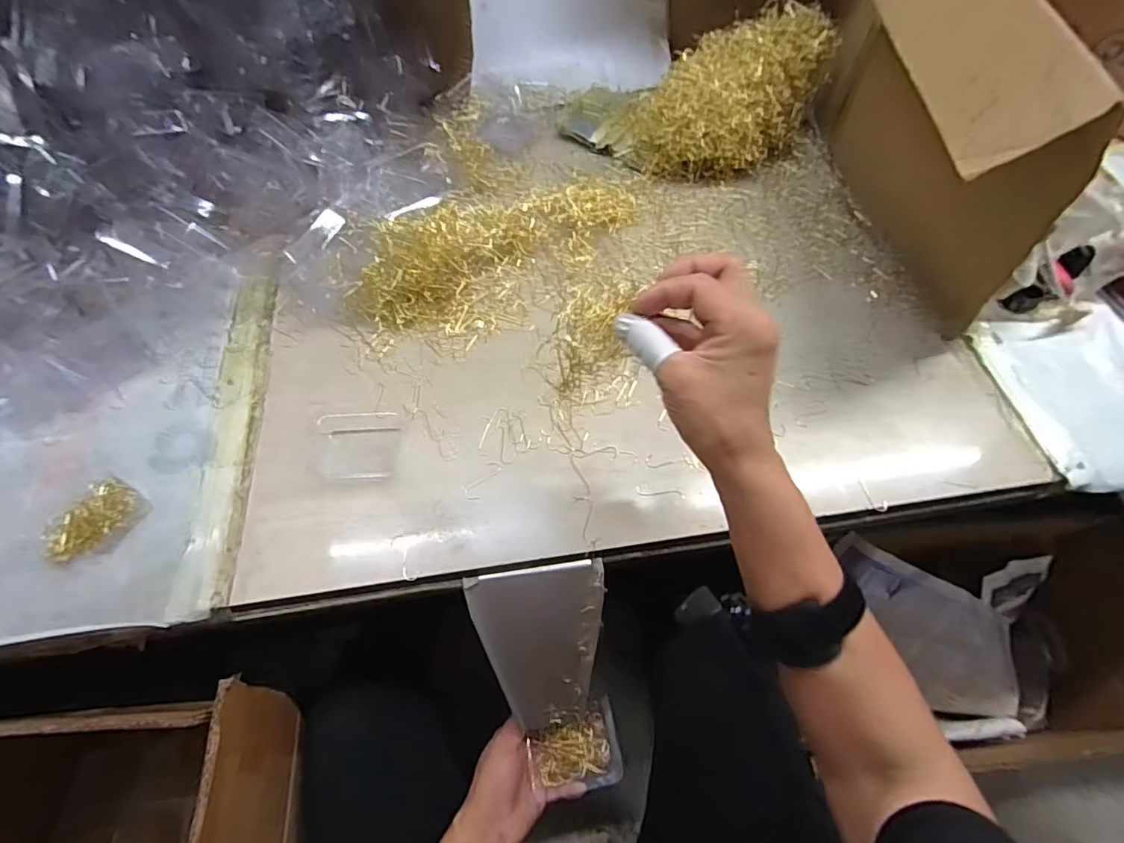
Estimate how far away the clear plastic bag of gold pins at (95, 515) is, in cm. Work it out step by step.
Endpoints: (51, 563), (132, 487)
Real size ≈ 9.1 cm
Size in pixels = √((132 - 51)² + (563 - 487)²) = 111 px
Focal length ≈ 520 px
Depth = focal length × real size / size in pixels = 520 × 9.1 / 111 = 42.6 cm
